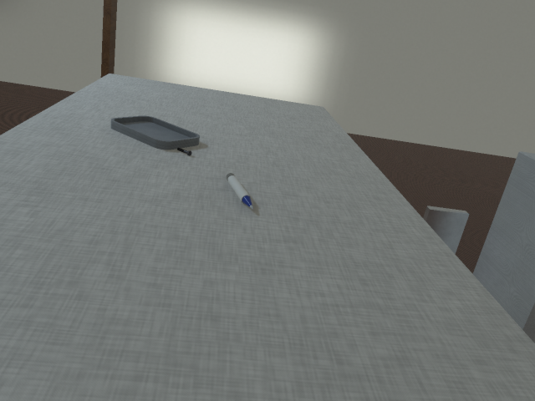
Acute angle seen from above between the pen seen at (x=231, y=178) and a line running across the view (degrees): 71
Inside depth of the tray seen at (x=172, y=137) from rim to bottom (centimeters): 0.8
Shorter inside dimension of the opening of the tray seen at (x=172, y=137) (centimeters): 7.0
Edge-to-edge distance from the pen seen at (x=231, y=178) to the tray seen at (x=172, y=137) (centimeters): 11.9
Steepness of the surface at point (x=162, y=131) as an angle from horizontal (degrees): 1
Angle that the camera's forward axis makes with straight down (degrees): 68
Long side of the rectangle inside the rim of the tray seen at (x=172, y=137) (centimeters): 11.5
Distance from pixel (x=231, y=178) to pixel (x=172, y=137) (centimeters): 17.7
